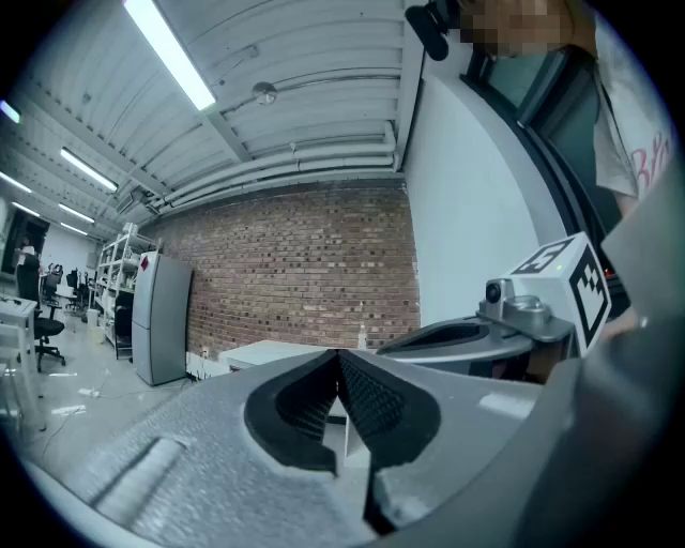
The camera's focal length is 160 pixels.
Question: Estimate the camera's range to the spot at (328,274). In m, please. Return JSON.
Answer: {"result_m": 1.5}

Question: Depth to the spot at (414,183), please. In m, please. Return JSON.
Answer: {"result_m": 1.4}

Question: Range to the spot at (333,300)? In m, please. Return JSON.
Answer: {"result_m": 1.5}

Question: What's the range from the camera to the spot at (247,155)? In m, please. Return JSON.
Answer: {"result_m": 1.7}

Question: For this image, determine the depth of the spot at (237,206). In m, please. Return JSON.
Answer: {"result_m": 1.9}

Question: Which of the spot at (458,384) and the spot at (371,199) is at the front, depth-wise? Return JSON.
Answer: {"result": "spot at (458,384)"}

